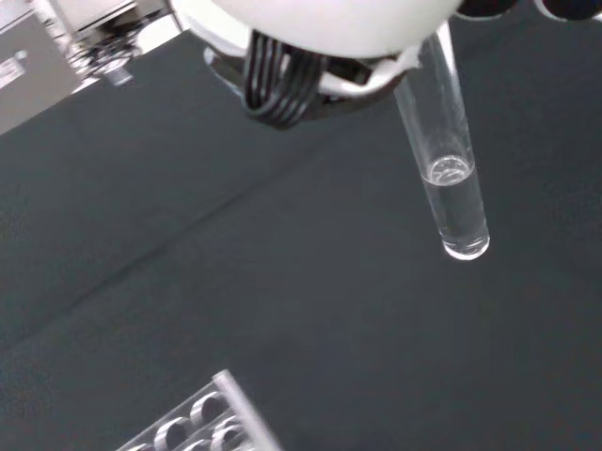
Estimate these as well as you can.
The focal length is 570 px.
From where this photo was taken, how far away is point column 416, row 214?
Roughly 0.473 metres.
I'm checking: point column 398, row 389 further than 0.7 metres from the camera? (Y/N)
N.
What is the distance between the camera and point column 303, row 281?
Roughly 0.455 metres.
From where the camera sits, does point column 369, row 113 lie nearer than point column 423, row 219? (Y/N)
N.
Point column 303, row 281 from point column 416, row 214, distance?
Roughly 0.109 metres.
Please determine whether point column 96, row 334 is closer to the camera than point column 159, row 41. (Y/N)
Y.
